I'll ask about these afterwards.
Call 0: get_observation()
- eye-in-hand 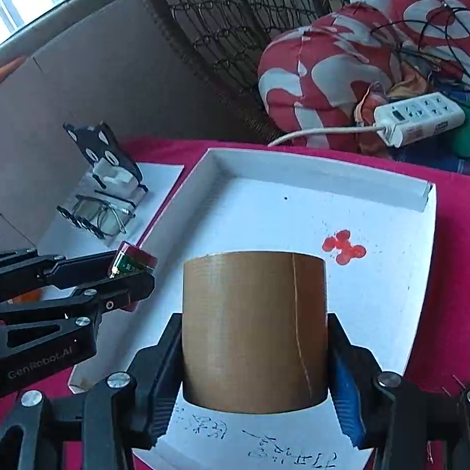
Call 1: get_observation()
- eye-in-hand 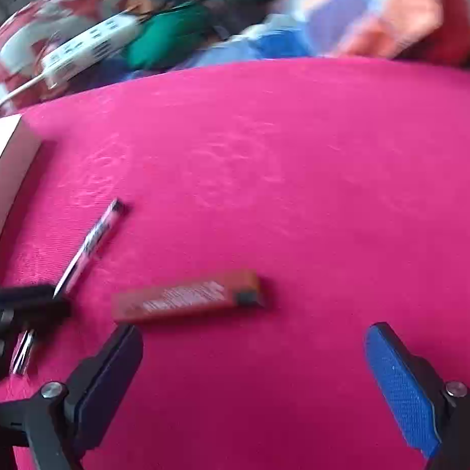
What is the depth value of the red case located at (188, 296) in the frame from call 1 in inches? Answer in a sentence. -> The depth at the red case located at (188, 296) in the frame from call 1 is 5.8 in.
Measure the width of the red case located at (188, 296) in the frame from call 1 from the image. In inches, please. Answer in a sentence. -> In reality, the red case located at (188, 296) in the frame from call 1 is 0.7 in wide.
